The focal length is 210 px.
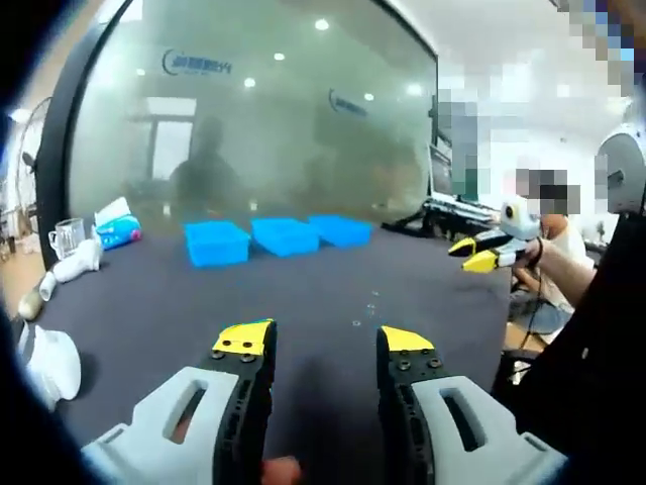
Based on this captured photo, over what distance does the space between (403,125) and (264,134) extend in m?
0.831

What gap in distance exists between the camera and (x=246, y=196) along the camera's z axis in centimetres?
63.8

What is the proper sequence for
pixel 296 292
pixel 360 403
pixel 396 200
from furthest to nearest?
1. pixel 396 200
2. pixel 296 292
3. pixel 360 403

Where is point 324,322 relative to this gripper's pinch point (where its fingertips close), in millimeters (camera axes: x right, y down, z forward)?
(-4, 52, 114)

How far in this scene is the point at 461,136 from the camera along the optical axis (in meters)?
0.990

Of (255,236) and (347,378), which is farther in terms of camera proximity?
(255,236)

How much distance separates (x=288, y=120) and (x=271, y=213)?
330 millimetres

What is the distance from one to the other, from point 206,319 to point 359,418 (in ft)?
0.628

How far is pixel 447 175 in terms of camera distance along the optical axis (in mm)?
964

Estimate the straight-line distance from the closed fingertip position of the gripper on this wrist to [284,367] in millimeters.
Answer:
85

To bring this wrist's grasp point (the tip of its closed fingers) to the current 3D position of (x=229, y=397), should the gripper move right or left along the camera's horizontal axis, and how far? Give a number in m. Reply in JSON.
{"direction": "left", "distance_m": 0.028}

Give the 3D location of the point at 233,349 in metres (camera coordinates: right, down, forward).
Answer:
(-0.040, 0.047, 0.074)

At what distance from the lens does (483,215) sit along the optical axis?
691 mm

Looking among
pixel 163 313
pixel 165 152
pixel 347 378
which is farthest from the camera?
pixel 165 152

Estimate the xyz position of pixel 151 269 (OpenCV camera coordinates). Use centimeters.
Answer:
(-32.2, 6.1, 28.4)

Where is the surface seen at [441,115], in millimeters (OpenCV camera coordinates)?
(564, -604, 853)

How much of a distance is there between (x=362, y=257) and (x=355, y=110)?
686 mm

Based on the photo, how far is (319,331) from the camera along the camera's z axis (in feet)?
0.722

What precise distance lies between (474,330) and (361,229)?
414 millimetres

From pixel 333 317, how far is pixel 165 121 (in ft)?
2.109

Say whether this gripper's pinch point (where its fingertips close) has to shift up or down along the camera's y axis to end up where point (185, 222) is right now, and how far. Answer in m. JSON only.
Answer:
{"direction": "up", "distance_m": 0.087}

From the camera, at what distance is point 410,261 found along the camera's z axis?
19.45 inches

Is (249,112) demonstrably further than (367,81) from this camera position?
No

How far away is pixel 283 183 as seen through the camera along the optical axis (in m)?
0.709

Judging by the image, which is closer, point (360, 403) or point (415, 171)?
point (360, 403)

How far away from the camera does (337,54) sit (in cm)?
68.0

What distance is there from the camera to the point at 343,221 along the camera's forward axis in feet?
2.256
